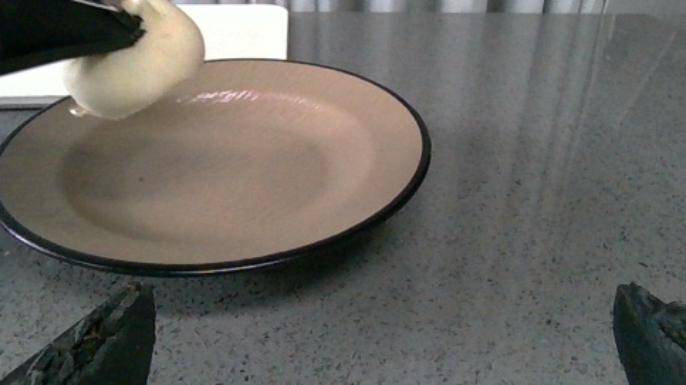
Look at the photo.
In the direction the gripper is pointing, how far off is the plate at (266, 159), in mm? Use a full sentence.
Depth-wise, along the approach, the plate at (266, 159) lies in front of the fingers by 224 mm.
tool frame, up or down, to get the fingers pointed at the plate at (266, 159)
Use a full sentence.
To aim directly at the plate at (266, 159), the end effector must shift, in its own frame, down.
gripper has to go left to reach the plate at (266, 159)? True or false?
True
